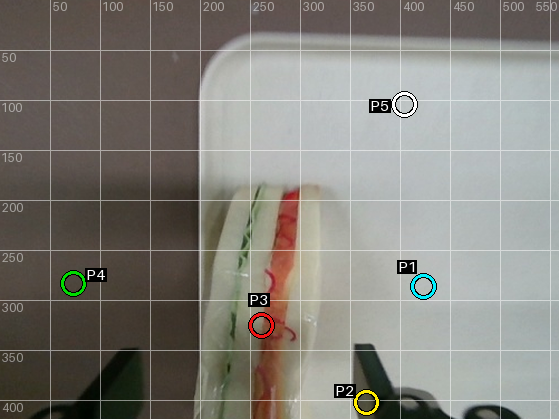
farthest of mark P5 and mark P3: mark P5
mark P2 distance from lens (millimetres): 119
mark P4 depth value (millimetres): 263
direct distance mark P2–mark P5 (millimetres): 167
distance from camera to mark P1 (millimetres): 245
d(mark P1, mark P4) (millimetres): 205
